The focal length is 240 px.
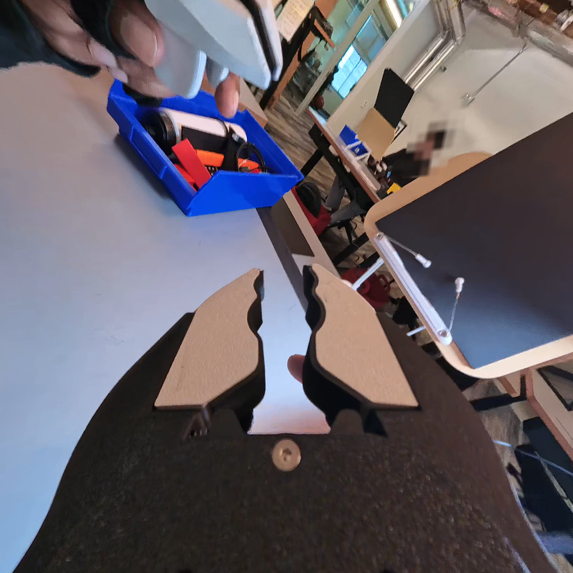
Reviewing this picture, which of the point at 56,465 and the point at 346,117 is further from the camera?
the point at 346,117

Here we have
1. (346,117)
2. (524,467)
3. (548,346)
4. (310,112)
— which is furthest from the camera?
(346,117)

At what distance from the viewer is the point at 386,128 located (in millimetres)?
1780

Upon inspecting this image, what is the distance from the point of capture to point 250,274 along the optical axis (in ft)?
0.392

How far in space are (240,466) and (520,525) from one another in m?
0.052

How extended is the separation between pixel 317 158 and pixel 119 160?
94.96 inches

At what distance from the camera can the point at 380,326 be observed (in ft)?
0.286

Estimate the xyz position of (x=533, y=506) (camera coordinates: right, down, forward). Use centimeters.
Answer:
(143.9, 127.8, 139.9)

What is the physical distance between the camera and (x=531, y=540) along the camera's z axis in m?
0.042

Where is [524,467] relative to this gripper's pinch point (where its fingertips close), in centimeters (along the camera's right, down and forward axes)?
(151.1, 115.6, 138.0)

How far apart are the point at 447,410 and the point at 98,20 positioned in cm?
20.3

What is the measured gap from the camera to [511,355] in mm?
329

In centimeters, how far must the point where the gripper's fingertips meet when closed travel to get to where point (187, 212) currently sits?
30.0

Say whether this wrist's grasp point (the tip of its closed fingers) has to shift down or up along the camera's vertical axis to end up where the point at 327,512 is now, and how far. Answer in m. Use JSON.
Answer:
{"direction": "down", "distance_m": 0.048}

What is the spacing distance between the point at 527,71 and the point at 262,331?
17.689ft

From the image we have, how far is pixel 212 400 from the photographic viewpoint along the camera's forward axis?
64 mm

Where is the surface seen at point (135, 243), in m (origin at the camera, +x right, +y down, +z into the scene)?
(-0.190, -0.053, 0.302)

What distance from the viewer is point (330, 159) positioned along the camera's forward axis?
1.994m

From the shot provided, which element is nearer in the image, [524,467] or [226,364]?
[226,364]

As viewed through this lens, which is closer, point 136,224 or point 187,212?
point 136,224

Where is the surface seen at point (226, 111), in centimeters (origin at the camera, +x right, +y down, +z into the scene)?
(-3.8, -11.3, 15.5)

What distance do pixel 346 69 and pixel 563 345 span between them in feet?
20.910

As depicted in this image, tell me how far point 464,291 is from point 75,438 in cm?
48.4

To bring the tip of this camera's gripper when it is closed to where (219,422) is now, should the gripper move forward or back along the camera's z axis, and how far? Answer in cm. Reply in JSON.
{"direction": "back", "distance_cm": 8.6}

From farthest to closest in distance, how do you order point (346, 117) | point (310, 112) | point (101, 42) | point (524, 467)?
point (346, 117) → point (310, 112) → point (524, 467) → point (101, 42)

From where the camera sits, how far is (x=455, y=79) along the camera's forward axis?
12.637 feet

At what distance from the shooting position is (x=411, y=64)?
420.0 centimetres
